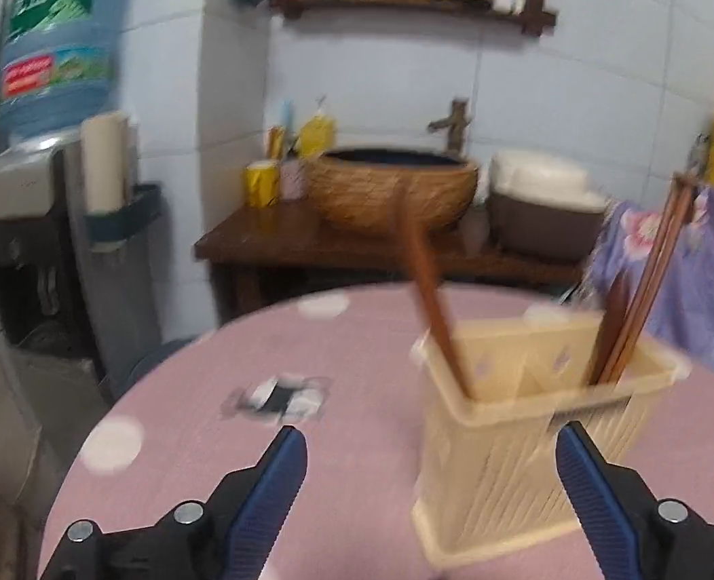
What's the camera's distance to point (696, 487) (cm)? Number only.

25.7

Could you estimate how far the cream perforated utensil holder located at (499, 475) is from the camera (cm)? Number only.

19.2

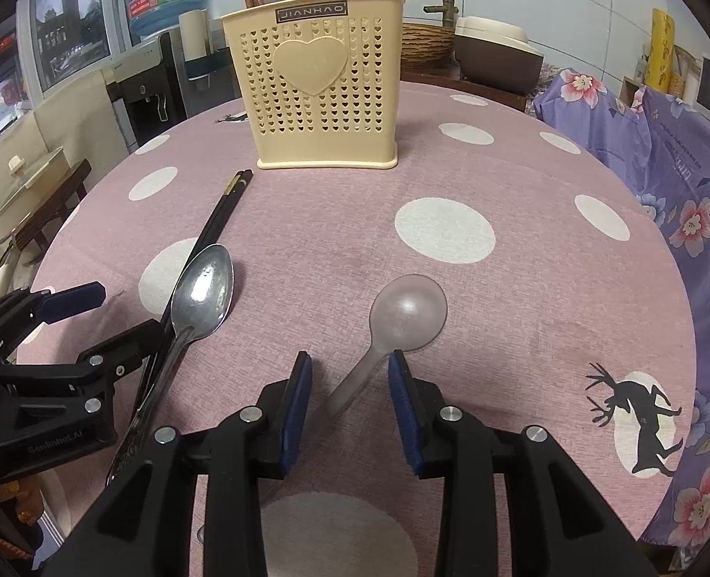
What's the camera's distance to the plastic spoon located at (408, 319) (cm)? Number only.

13.7

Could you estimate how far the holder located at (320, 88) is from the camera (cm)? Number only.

18.6

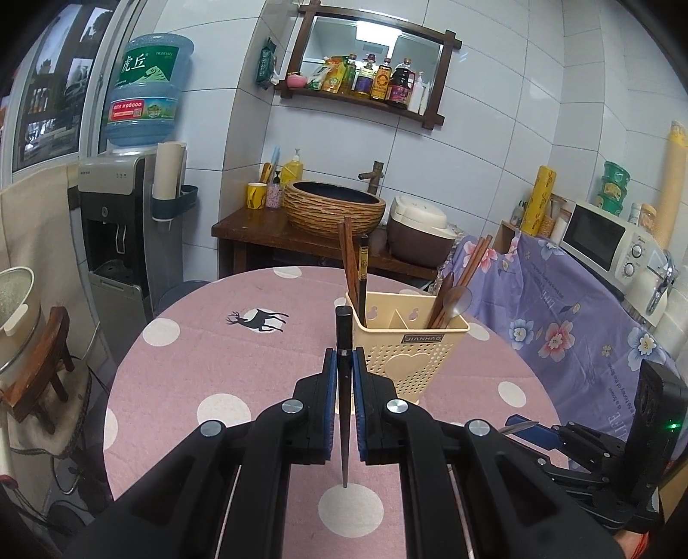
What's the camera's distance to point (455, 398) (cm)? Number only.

38.2

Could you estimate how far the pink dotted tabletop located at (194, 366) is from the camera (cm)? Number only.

32.6

